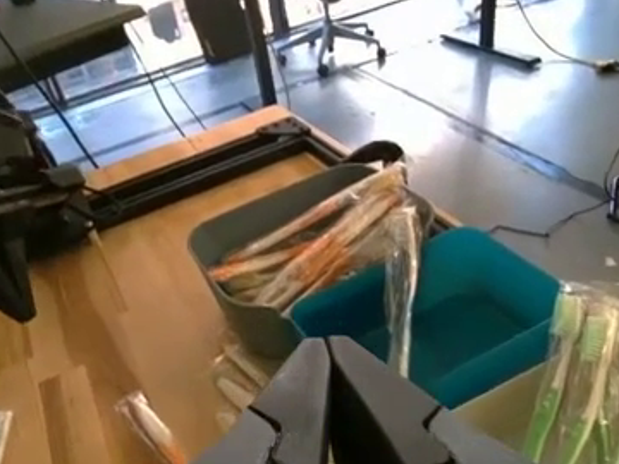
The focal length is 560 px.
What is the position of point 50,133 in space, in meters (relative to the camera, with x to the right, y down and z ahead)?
(-1.527, -0.583, 3.234)

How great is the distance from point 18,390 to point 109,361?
85 millimetres

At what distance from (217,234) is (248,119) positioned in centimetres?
40.0

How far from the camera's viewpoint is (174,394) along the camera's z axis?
461 millimetres

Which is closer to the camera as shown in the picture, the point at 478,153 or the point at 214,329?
the point at 214,329

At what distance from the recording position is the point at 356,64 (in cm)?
338.6

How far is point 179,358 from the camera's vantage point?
1.623ft

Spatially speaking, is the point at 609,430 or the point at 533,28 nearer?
the point at 609,430

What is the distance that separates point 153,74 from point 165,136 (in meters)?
0.845

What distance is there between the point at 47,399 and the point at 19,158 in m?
0.232

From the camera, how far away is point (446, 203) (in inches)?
82.73

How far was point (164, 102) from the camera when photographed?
332.5cm

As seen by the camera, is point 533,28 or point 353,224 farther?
point 533,28

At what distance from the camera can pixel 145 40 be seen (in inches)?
140.79

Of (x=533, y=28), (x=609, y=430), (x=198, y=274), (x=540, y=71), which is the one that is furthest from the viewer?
(x=533, y=28)

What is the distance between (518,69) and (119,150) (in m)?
2.111

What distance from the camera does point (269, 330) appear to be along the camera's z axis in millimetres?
448

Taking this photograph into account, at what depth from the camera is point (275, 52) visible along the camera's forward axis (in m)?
3.572

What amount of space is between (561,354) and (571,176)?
6.431 ft

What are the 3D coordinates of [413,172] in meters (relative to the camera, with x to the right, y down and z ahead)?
(0.421, -0.239, 2.316)

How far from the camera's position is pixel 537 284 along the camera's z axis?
1.443 ft

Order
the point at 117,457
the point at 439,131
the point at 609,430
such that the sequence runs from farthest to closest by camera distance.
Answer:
the point at 439,131 > the point at 117,457 > the point at 609,430

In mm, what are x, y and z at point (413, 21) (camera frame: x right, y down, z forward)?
(669, -1362, 3719)
